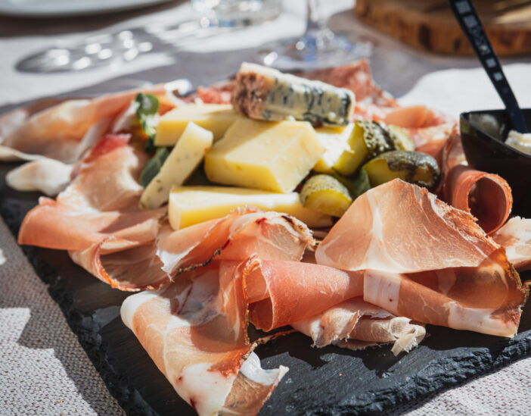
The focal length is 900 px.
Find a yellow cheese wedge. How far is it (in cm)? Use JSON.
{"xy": [230, 200], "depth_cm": 51.5}
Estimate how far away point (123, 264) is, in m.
0.514
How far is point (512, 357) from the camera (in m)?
0.441
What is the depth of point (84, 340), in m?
0.473
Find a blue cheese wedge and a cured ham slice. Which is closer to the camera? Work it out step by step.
Blue cheese wedge: pixel (290, 97), depth ≈ 55.5 cm
Cured ham slice: pixel (403, 234), depth ≈ 46.9 cm
Compare the depths: 46.9 < 55.5
Answer: cured ham slice
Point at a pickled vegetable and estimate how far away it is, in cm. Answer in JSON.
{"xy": [371, 145], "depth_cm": 53.5}
